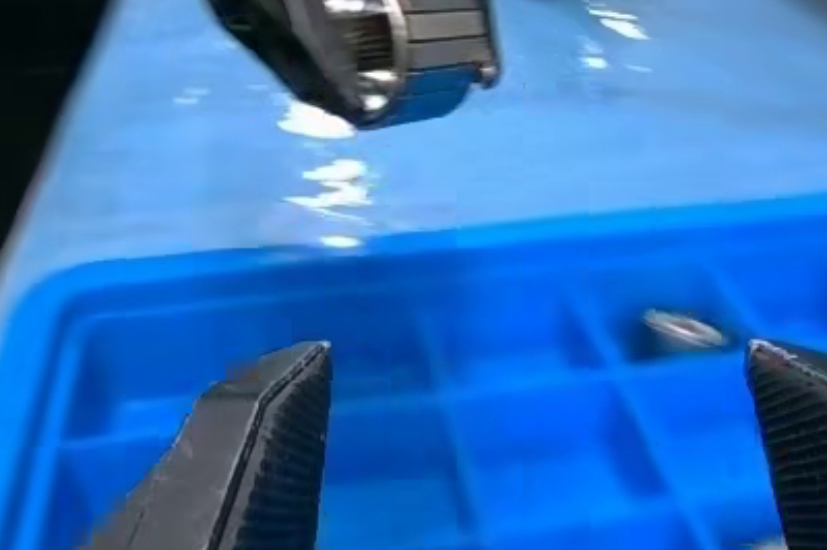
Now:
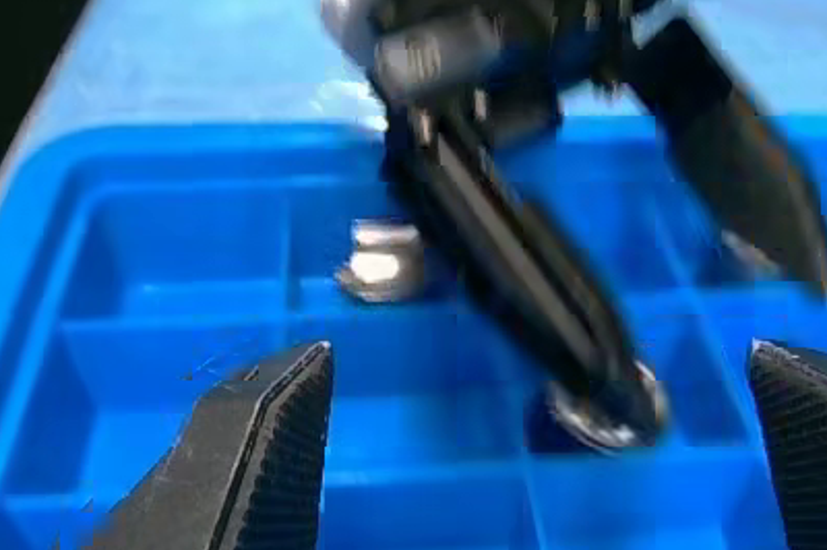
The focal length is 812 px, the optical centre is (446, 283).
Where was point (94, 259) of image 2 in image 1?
[87, 384]
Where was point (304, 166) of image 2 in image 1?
[272, 285]
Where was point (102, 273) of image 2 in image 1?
[94, 396]
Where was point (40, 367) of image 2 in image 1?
[49, 486]
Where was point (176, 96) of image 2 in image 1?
[145, 223]
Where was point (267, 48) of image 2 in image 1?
[226, 172]
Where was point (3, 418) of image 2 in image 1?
[20, 535]
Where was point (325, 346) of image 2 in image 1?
on the gripper
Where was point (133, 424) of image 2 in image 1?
hidden
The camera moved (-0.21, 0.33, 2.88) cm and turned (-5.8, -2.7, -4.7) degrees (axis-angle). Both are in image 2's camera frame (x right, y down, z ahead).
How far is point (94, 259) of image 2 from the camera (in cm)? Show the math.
Same point in image 1: (87, 384)
Lens distortion: small
Without the rotation = (87, 384) rotated by (5.8, 2.7, 4.7) degrees = (130, 273)
Disparity in x = 130 - 94 = 36 px
Pixels from centre = 130 - 446 = -316 px
Depth = (focal length · move right - pixels from centre · move ahead) / disparity = (812 · (-0.21) - (-316) · 2.88) / 36 = (-170.52 - (-910.08)) / 36 = 739.56 / 36 = 20.5 cm
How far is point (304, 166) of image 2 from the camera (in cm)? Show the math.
Same point in image 1: (272, 285)
Lens distortion: small
Without the rotation = (272, 285) rotated by (5.8, 2.7, 4.7) degrees = (315, 190)
Disparity in y = 190 - 166 = 24 px
Pixels from centre = 190 - 283 = -93 px
Depth = (focal length · move down - pixels from centre · move ahead) / disparity = (812 · 0.33 - (-93) · 2.88) / 24 = (267.96 - (-267.84)) / 24 = 535.8 / 24 = 22.3 cm
